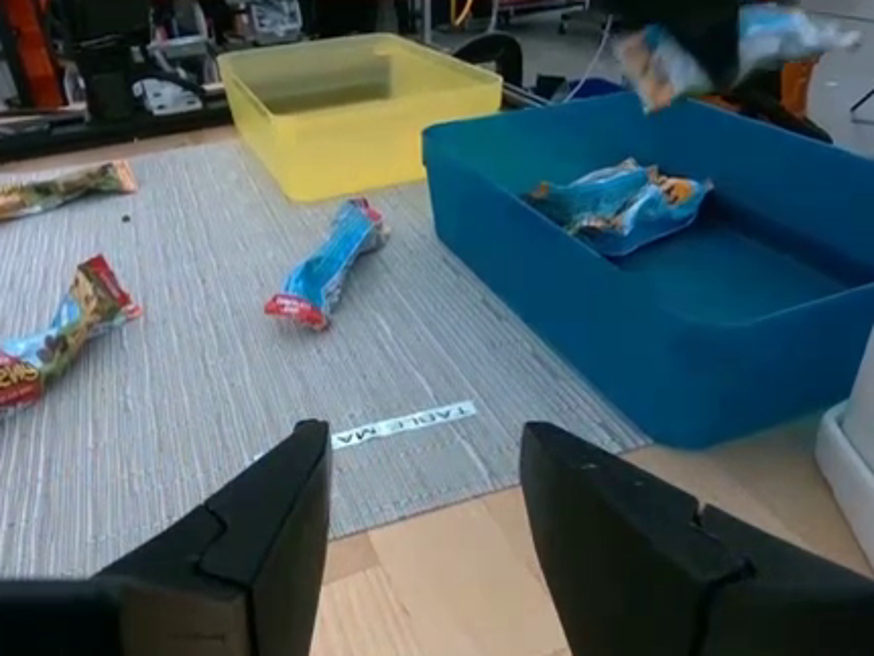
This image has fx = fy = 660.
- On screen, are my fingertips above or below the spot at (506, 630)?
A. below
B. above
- B
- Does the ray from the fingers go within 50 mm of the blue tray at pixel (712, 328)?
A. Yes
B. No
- B
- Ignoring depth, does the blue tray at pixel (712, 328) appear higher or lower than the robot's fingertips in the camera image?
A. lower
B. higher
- B
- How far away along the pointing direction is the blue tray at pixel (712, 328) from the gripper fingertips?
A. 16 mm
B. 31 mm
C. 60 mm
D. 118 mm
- D
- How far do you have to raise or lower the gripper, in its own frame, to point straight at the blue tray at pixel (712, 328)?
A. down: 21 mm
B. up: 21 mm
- A
